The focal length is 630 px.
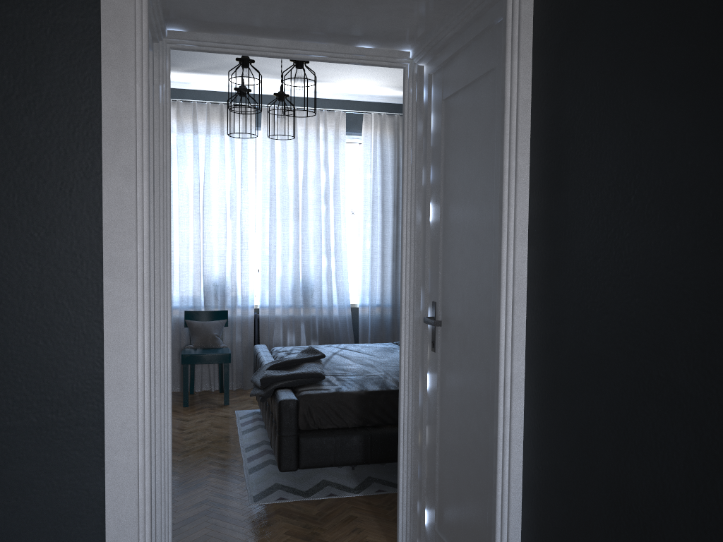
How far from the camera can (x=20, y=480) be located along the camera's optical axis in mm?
1540

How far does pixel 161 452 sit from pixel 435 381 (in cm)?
114

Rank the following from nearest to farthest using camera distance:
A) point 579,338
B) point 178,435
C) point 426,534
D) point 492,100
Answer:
point 579,338 < point 492,100 < point 426,534 < point 178,435

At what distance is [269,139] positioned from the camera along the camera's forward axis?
613cm

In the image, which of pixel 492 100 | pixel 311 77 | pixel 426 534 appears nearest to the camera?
pixel 492 100

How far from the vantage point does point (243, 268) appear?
6082 millimetres

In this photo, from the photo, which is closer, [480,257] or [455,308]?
[480,257]

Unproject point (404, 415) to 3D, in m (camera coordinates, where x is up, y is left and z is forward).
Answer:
(-0.59, -0.19, 2.75)

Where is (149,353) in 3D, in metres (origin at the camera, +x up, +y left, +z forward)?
(-0.18, 0.54, 1.59)

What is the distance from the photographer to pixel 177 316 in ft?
19.7

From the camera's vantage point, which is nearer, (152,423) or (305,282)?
(152,423)

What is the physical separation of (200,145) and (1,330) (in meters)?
4.73

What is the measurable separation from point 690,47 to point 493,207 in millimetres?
933

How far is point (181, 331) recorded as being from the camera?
5.98m

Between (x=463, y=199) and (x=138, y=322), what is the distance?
127 centimetres

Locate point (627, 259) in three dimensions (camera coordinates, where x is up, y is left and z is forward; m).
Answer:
(0.05, -0.58, 1.36)

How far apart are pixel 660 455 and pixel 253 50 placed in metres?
2.08

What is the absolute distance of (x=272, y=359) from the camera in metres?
4.70

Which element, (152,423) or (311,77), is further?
(311,77)

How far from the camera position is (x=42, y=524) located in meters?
1.56

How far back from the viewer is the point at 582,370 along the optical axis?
5.02 ft

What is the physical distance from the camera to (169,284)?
8.21 ft

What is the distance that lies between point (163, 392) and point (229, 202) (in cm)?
379
